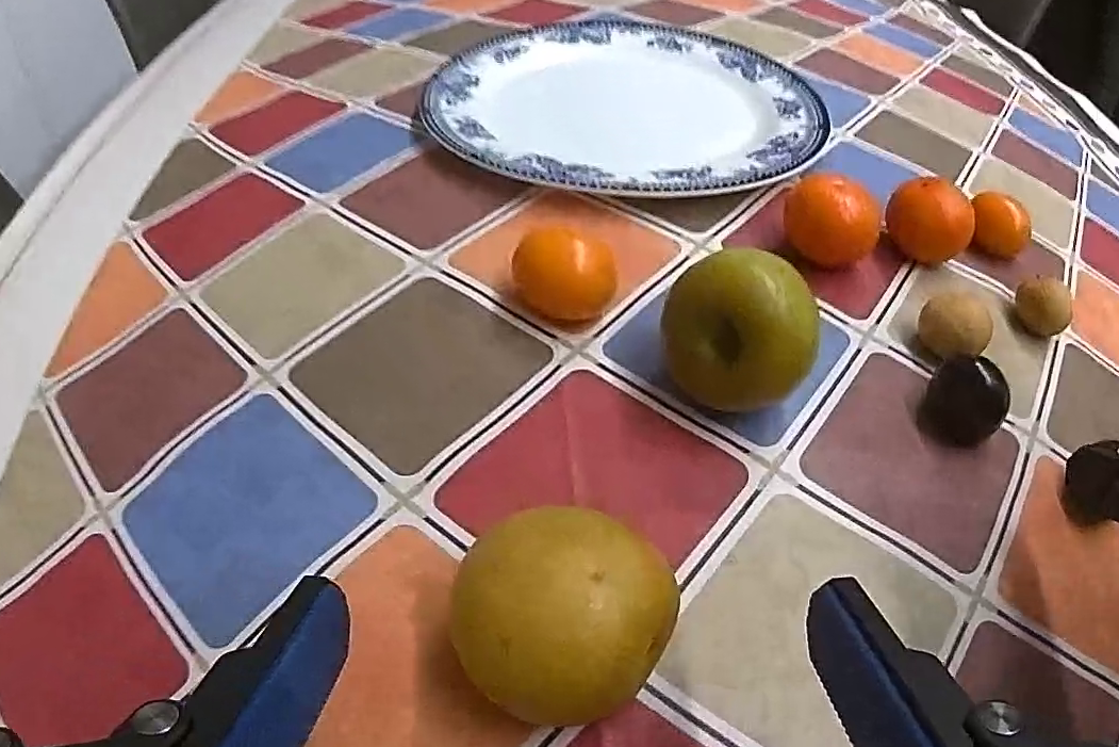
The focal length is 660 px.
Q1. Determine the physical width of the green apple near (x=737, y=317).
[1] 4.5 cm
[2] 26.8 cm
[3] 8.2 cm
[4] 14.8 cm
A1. 1

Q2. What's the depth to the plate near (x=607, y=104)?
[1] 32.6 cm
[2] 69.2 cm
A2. 1

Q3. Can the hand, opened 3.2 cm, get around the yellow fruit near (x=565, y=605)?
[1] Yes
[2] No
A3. 2

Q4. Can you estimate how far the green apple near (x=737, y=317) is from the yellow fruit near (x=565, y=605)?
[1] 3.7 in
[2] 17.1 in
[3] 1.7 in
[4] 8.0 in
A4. 1

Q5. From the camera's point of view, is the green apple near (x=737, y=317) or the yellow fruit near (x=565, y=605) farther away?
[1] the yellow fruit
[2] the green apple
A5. 2

